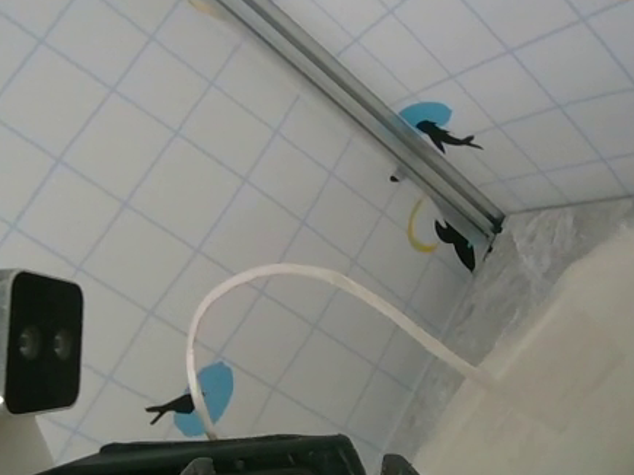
how far is point (534, 436) from point (270, 375) in real life
Measure in metres. Tell me briefly. The straight-line distance between point (270, 375) and point (534, 436) is 0.441 metres.
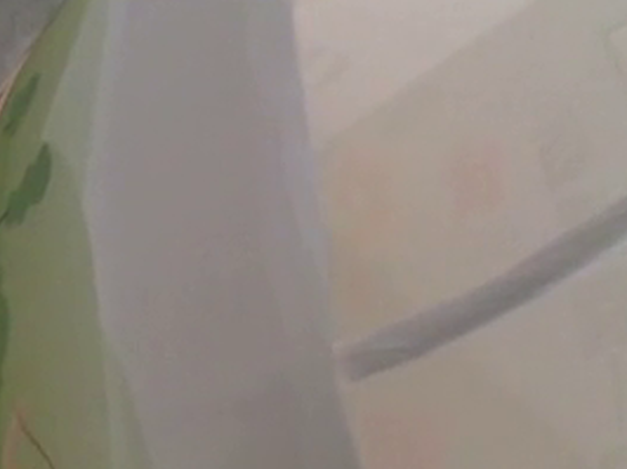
how far is point (48, 258) from point (170, 434) in real life
Measure in metres. Tell me briefly. The straight-line distance between point (170, 434) and point (48, 258) is 0.055 metres.
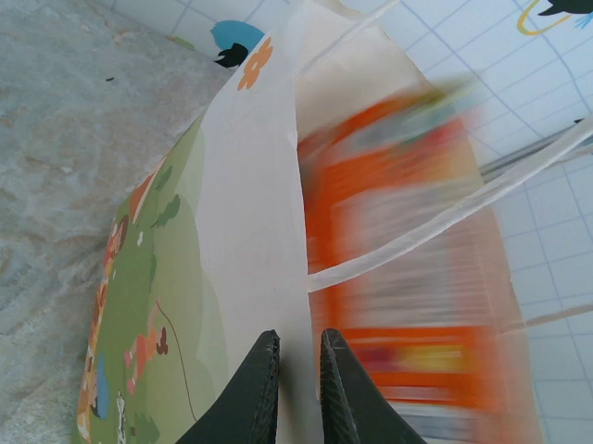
how far is point (170, 322) from point (138, 22) in real life
Measure in metres. Tell me briefly. The straight-line distance between point (138, 22) and point (170, 322) is 0.438 metres.
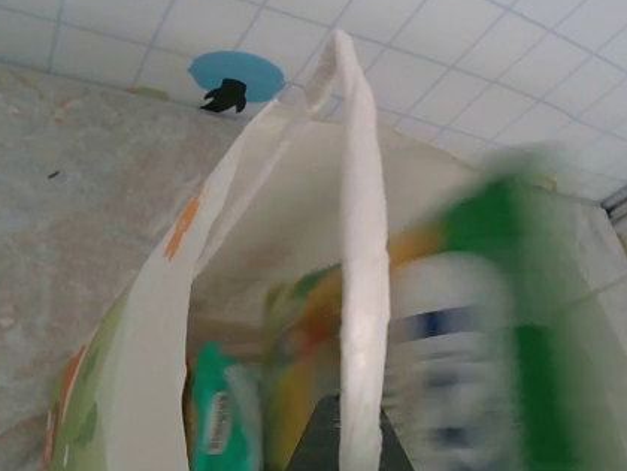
how far is point (32, 142) from point (588, 82) in real life
Measure in metres. Tell me briefly. The straight-line distance between point (588, 82) and point (32, 142) is 0.555 metres.
